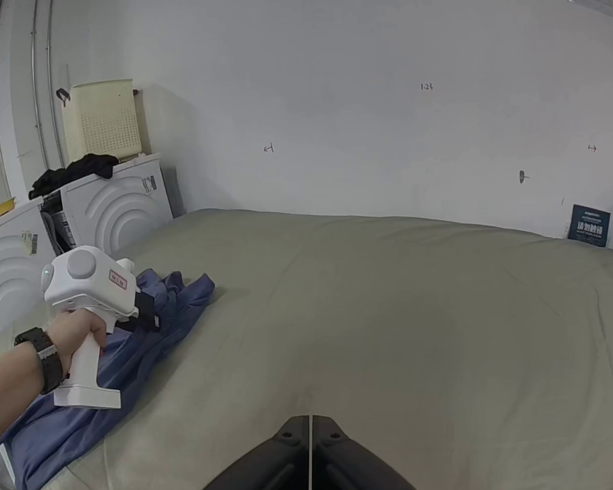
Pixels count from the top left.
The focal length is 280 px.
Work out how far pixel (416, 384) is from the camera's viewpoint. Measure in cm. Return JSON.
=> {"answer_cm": 31.0}
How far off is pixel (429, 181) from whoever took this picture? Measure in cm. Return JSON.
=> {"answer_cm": 94.4}
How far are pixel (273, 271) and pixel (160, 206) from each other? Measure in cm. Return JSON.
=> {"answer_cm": 100.9}
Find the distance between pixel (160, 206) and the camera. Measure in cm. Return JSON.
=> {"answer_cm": 134.8}
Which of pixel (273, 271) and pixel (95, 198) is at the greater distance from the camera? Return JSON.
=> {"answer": "pixel (95, 198)"}
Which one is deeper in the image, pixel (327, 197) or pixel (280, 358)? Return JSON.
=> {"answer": "pixel (327, 197)"}
